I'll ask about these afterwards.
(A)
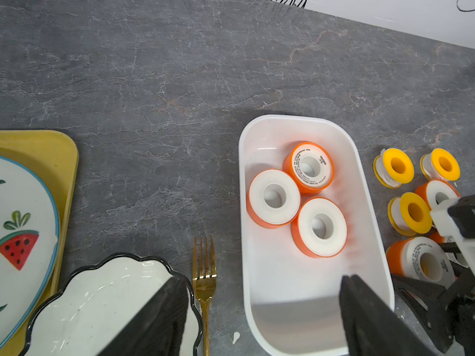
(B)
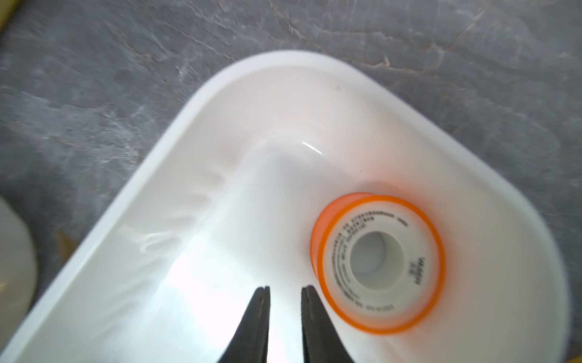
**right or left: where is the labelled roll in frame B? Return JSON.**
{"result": "right"}

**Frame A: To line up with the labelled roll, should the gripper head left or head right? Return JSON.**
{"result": "right"}

